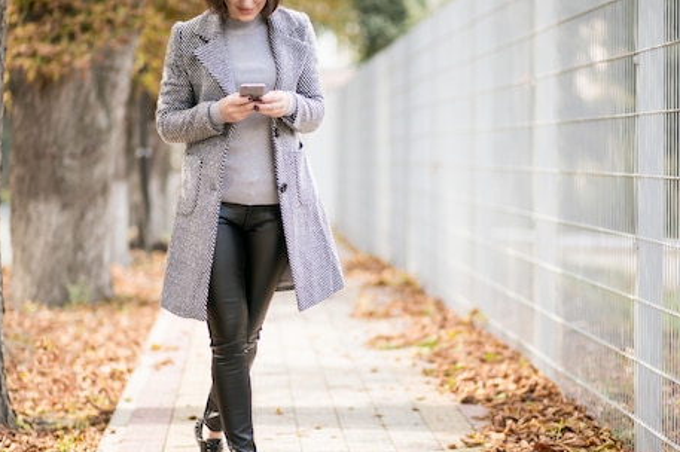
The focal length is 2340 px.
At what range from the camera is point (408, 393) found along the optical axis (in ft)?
42.3

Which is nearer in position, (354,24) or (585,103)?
(585,103)

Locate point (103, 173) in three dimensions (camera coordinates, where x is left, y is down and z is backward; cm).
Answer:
(203, -45, -2002)

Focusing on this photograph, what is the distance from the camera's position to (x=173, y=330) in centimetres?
1761

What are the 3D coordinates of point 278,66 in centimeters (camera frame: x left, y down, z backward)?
(22, -59, -856)

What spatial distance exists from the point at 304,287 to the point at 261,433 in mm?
2595

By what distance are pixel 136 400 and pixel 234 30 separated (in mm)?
4213

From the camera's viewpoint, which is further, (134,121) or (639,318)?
(134,121)

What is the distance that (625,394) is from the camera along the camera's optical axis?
1013cm

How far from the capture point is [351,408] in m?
12.2

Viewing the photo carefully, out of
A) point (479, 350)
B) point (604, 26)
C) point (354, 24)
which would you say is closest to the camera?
point (604, 26)

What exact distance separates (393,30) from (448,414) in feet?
152

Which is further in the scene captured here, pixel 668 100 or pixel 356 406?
pixel 356 406

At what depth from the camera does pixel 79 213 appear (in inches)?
785

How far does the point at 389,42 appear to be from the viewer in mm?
57581

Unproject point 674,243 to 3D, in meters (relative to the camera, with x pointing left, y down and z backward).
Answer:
(-1.28, 0.07, -8.95)

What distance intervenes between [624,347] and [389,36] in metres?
47.8

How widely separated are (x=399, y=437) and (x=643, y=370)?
5.25 ft

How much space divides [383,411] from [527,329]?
213 centimetres

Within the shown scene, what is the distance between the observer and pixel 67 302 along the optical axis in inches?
789

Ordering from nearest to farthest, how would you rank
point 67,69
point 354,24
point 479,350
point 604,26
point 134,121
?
point 604,26 → point 479,350 → point 67,69 → point 134,121 → point 354,24

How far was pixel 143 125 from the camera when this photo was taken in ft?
105

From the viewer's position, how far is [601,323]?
1087 cm
